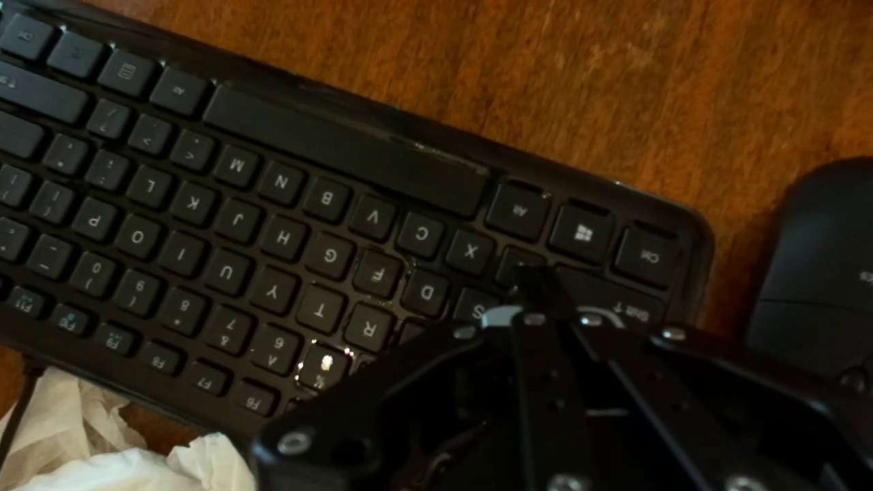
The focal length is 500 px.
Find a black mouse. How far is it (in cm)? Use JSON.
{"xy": [810, 322], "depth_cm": 16.0}
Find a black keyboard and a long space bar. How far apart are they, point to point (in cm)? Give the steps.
Black keyboard: at (256, 222), depth ≈ 18.5 cm
Long space bar: at (395, 168), depth ≈ 18.6 cm
Difference in the image plane ≈ 5.5 cm
Depth difference = 18.6 - 18.5 = 0.1 cm
Distance = √(difference in the image plane² + depth difference²) = √(5.5² + 0.1²) = 5.5 cm
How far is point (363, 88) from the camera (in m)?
0.208
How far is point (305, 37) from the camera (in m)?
0.212
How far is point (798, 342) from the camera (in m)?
0.162
